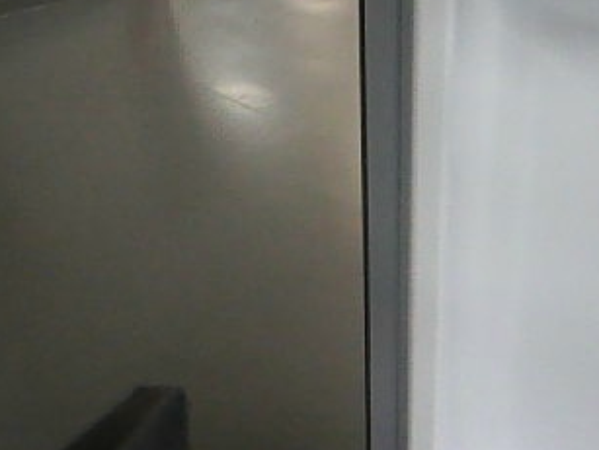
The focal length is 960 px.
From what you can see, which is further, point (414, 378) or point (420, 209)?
point (414, 378)

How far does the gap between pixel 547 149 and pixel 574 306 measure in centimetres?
8.7

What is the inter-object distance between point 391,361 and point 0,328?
5.173ft

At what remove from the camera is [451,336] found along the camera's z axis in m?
0.455

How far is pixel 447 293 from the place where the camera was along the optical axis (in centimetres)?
43.9

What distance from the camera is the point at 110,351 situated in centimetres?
184.0

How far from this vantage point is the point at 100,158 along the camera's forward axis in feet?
8.232

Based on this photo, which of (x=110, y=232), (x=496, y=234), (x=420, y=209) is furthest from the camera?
(x=110, y=232)

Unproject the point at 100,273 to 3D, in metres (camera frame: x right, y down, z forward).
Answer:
(-0.404, 0.100, 2.062)

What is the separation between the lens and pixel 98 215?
7.457 feet

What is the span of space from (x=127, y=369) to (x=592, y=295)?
4.710ft

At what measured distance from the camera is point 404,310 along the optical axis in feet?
1.431

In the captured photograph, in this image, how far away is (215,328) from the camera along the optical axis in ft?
6.184

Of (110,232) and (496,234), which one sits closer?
(496,234)

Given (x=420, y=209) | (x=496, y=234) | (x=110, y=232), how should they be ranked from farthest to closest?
(x=110, y=232)
(x=496, y=234)
(x=420, y=209)

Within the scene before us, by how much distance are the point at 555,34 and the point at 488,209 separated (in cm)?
8.5

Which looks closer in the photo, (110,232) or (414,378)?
(414,378)

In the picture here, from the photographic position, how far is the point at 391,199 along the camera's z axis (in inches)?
16.73

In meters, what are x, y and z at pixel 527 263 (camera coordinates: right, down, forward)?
(0.105, 0.018, 0.438)

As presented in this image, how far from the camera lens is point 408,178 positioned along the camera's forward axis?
39.4 cm

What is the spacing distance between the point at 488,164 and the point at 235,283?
1.618 meters

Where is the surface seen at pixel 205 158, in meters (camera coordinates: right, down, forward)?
(-0.235, -0.168, 2.498)

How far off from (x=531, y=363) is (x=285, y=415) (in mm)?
1231
